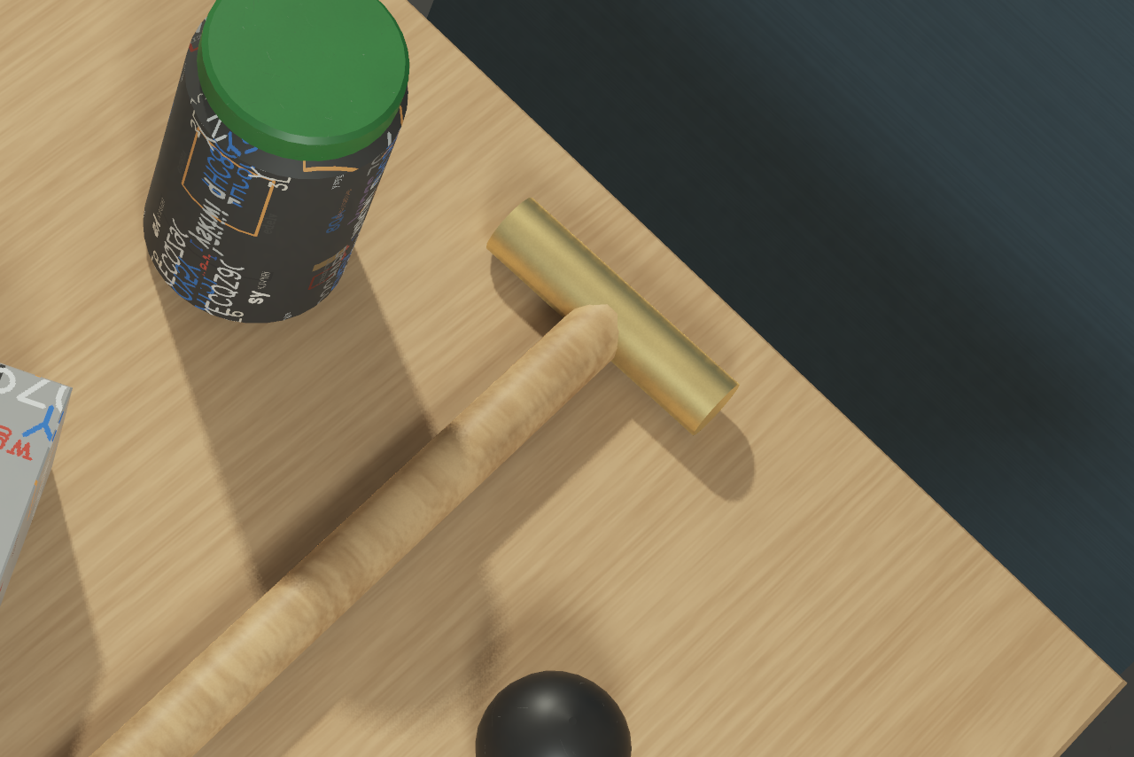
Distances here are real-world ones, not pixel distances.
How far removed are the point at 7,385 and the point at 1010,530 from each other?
29.50 inches

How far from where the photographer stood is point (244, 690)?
1152 millimetres

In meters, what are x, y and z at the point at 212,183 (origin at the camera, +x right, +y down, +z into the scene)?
(-0.127, -0.070, 1.163)

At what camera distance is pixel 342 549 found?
1.183m

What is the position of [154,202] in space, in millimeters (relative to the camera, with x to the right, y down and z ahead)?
(-154, -66, 1218)

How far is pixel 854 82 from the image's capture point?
160.3 centimetres

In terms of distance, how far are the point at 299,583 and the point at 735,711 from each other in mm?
175

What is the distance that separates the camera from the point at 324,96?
1138 mm

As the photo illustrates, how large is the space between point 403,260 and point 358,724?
196 mm

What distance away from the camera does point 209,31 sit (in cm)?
113.8

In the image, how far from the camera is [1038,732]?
1249 millimetres

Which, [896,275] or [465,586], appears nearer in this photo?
[465,586]

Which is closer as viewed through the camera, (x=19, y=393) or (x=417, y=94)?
(x=19, y=393)

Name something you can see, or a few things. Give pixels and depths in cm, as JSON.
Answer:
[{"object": "hammer", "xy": [441, 474], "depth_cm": 120.6}]

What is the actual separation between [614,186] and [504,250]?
541mm

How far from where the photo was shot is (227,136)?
114.0 cm

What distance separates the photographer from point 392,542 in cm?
119.1

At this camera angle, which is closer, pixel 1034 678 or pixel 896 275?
pixel 1034 678
